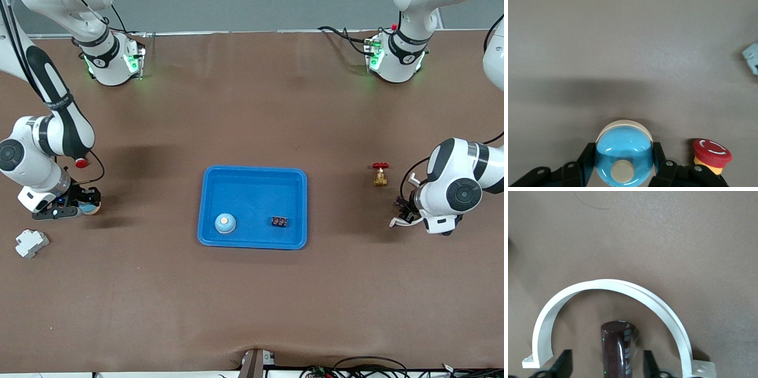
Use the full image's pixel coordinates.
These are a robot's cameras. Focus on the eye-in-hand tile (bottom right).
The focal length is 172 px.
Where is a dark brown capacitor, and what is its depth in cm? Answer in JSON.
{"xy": [618, 354], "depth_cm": 14.6}
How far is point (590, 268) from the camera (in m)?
0.170
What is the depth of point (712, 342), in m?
0.151
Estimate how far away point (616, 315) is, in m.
0.173
